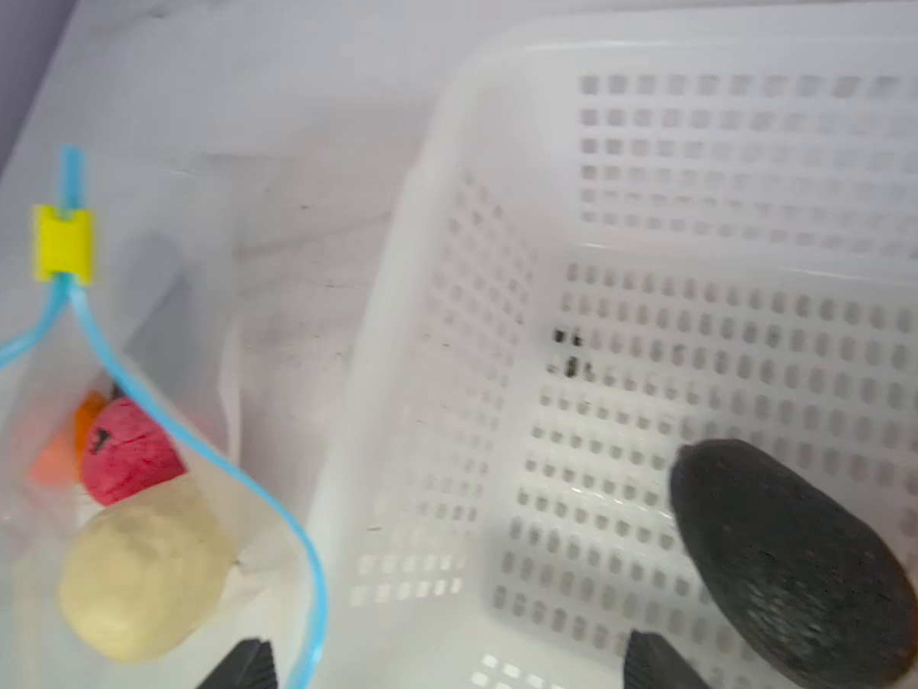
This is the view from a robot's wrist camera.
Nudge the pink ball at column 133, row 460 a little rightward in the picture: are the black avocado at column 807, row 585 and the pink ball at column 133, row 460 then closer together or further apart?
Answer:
closer together
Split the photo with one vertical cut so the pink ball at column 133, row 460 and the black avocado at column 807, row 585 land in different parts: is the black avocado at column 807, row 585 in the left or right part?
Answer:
right
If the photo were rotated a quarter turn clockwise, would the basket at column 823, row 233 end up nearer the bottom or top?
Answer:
bottom
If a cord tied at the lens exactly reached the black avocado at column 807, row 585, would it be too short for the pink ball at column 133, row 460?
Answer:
yes
